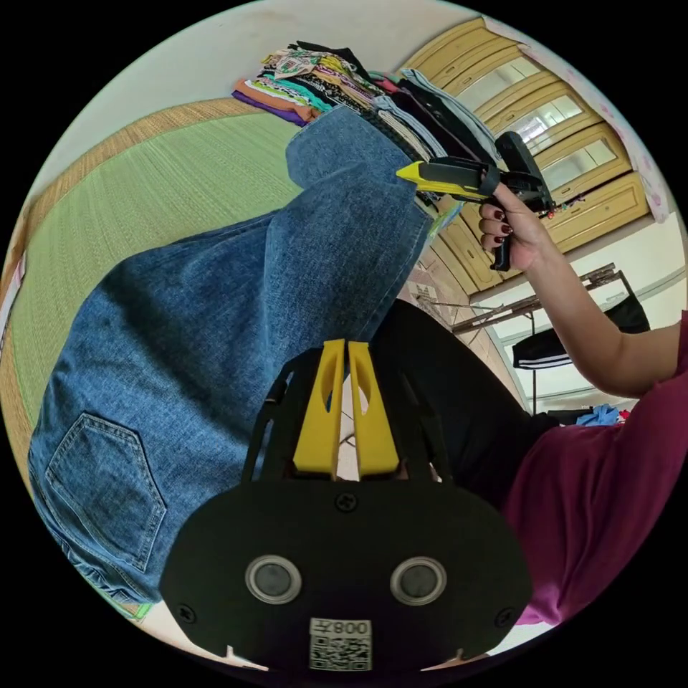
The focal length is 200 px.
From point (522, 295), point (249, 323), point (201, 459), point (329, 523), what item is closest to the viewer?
point (329, 523)

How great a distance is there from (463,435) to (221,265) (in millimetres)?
519

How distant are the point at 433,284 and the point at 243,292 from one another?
1840mm

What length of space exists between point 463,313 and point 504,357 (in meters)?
1.261

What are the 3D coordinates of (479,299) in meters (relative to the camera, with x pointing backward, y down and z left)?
(-2.115, -0.616, -1.593)

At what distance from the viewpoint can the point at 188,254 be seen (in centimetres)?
22.3

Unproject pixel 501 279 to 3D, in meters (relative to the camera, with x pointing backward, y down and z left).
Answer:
(-1.803, -0.795, -1.722)

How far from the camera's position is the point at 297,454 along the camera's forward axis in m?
0.065

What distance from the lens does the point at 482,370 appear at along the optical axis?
1.160 feet

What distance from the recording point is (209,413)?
0.205m

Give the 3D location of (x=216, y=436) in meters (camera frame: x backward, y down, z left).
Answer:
(-0.200, 0.104, 0.161)

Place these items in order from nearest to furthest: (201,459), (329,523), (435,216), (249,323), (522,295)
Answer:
(329,523)
(201,459)
(249,323)
(435,216)
(522,295)

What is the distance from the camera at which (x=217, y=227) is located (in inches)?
11.02

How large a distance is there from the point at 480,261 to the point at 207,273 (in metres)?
2.330

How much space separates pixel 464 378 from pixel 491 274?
217.0 cm

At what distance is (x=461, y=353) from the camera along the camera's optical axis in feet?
1.221

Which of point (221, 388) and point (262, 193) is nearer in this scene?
point (221, 388)

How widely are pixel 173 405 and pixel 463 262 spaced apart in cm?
243.2

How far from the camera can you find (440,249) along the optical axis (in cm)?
183.4

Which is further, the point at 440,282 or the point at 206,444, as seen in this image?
the point at 440,282

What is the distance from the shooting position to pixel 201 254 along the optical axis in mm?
237

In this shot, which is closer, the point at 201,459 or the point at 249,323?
the point at 201,459

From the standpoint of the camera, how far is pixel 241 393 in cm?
23.2
